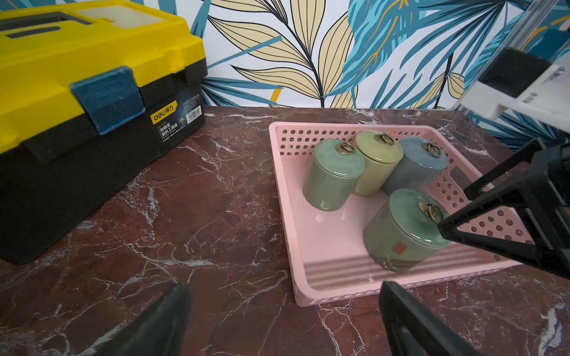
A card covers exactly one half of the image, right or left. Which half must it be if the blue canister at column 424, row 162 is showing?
left
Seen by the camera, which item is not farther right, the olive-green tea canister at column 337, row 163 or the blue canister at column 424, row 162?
the olive-green tea canister
